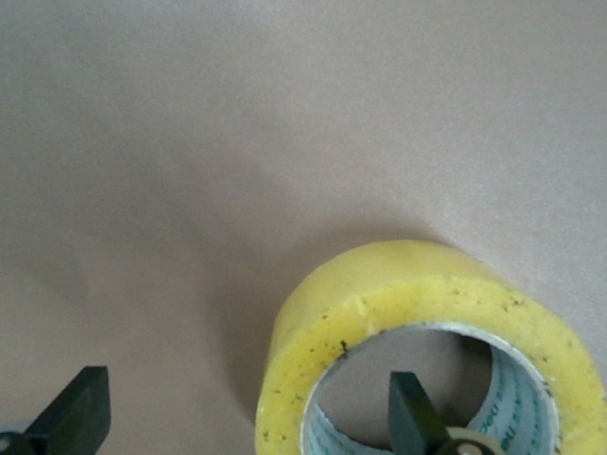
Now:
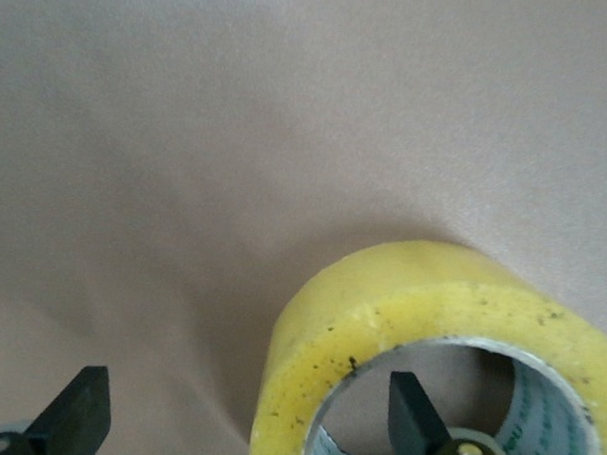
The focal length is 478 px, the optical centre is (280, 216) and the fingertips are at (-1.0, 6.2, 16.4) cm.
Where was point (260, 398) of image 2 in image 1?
[264, 378]
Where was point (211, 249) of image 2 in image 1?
[218, 249]
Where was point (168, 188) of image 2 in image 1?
[177, 194]
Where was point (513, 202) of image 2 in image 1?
[487, 204]
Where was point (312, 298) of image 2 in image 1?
[309, 291]
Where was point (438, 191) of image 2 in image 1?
[420, 195]
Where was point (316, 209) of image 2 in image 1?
[312, 213]
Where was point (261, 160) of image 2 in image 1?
[262, 169]
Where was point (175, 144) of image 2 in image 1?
[177, 149]
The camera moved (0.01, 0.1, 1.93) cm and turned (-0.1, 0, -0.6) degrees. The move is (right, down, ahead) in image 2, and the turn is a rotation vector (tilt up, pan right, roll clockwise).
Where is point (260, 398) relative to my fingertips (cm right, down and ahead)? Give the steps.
Same point in image 1: (264, 378)
Lens distortion: small
With the camera's turn undone = (264, 378) rotated by (0.1, 0, 0.6) degrees = (262, 377)
Disparity in y = 377 - 398 = -21 px
Pixels from centre = 377 - 216 = 161 px
Depth = (focal length * move down - pixels from centre * move ahead) / disparity = (478 * 0.1 - 161 * 1.93) / (-21) = (47.8 - 310.73) / (-21) = -262.93 / (-21) = 12.5 cm
Right of the camera = (x - centre x) * depth / focal length = (260 - 280) * 12.5 / 478 = -0.5 cm
Down from the camera = (y - centre y) * depth / focal length = (398 - 216) * 12.5 / 478 = 4.8 cm
From the fingertips = (right, down, depth) - fingertips = (-0.5, 4.8, 12.5) - (-1.0, 6.2, 16.4) = (0.5, -1.4, -3.9) cm
If I closed now, would that point be between the fingertips? maybe
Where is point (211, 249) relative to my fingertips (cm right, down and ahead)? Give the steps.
Same point in image 1: (218, 249)
Lens distortion: small
With the camera's turn undone = (218, 249) rotated by (0.1, 0, 0.6) degrees = (218, 248)
Disparity in x = 218 - 211 = 7 px, too small to triangulate
Estimated depth ≈ 16.8 cm
Right of the camera = (x - centre x) * depth / focal length = (211 - 280) * 16.8 / 478 = -2.4 cm
Down from the camera = (y - centre y) * depth / focal length = (249 - 216) * 16.8 / 478 = 1.2 cm
From the fingertips = (right, down, depth) - fingertips = (-2.4, 1.2, 16.8) - (-1.0, 6.2, 16.4) = (-1.4, -5.0, 0.4) cm
If I closed now, would that point be between the fingertips? no
